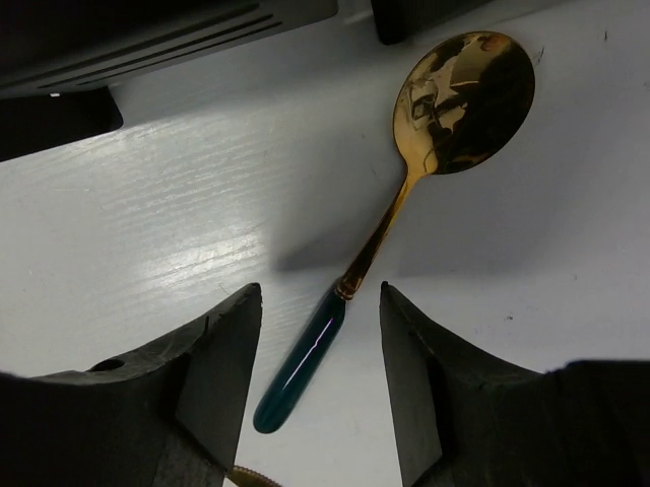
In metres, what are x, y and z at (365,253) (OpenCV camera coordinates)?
(0.012, 0.004, 0.152)

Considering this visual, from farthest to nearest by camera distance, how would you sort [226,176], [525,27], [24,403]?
[226,176], [525,27], [24,403]

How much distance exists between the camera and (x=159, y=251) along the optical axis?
158mm

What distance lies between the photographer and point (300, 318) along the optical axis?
6.62 inches

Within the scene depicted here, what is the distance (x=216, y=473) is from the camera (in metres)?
0.094

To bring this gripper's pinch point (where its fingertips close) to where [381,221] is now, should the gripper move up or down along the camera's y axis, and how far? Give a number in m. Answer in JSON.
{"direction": "up", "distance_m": 0.026}

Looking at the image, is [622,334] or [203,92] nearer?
[203,92]

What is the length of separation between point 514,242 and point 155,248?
0.138 meters

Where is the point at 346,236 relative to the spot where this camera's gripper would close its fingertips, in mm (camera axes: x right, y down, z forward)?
(10, -20, 3)

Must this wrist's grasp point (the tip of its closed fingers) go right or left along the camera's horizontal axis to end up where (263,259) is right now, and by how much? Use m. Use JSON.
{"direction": "left", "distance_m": 0.022}

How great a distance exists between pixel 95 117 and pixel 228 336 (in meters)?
0.085

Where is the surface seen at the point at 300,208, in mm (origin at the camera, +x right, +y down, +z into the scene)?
(-12, -12, 148)

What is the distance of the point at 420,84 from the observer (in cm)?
12.0

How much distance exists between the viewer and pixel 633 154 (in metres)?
0.134

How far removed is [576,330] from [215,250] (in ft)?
0.496

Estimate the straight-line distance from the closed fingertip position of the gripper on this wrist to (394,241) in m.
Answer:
0.034

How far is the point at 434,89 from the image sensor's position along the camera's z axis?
12.0 cm

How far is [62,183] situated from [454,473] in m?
0.158

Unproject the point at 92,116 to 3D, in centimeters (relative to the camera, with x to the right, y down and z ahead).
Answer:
(-7.7, -4.0, 12.6)

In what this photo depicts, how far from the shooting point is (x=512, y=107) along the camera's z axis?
119 mm

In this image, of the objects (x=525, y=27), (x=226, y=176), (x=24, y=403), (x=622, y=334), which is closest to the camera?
(x=24, y=403)

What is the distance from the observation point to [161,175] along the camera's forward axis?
14.5cm

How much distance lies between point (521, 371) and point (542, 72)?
99mm

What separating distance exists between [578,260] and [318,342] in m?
0.107

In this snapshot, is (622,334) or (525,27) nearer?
(525,27)

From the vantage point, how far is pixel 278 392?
179 millimetres

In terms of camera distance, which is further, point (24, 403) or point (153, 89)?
point (153, 89)
